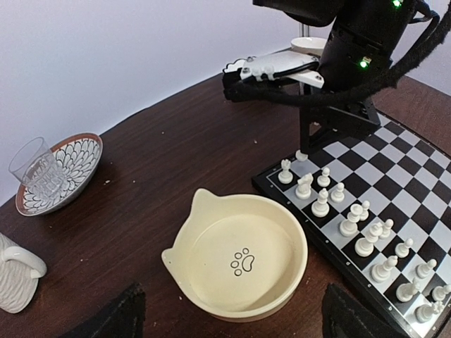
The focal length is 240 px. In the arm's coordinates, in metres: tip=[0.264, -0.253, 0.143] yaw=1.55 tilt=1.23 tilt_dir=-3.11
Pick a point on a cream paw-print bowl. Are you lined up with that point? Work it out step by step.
Cream paw-print bowl: at (235, 260)
Where the gripper would land if it went straight down: (252, 334)
Gap right in the picture: about -0.015 m
Gap up in the picture: about 0.076 m
Picture right, in the arm's axes = (cos(yaw), sin(yaw)) = (cos(1.55), sin(1.55)) = (0.021, 1.000)
Picture up, in the arm's axes = (-sin(yaw), cos(yaw)) = (-1.000, 0.021)
Move = gap right * picture right + gap up * picture up = -0.015 * (0.021, 1.000) + 0.076 * (-1.000, 0.021) = (-0.076, -0.013) m
New position = tip + move = (0.264, -0.253) + (-0.076, -0.013) = (0.188, -0.266) m
Distance to move = sqrt((-0.076)^2 + (-0.013)^2) = 0.077 m
Lined up (within 0.02 m)? 0.077 >= 0.02, so no
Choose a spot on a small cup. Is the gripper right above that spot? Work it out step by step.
Small cup: at (33, 165)
Where the gripper would land if it went straight down: (252, 334)
Gap right in the picture: about -0.328 m
Gap up in the picture: about 0.181 m
Picture right, in the arm's axes = (cos(yaw), sin(yaw)) = (cos(1.55), sin(1.55)) = (0.021, 1.000)
Picture up, in the arm's axes = (-sin(yaw), cos(yaw)) = (-1.000, 0.021)
Move = gap right * picture right + gap up * picture up = -0.328 * (0.021, 1.000) + 0.181 * (-1.000, 0.021) = (-0.188, -0.324) m
New position = tip + move = (0.264, -0.253) + (-0.188, -0.324) = (0.076, -0.577) m
Distance to move = sqrt((-0.188)^2 + (-0.324)^2) = 0.375 m
Lined up (within 0.02 m)? 0.375 >= 0.02, so no
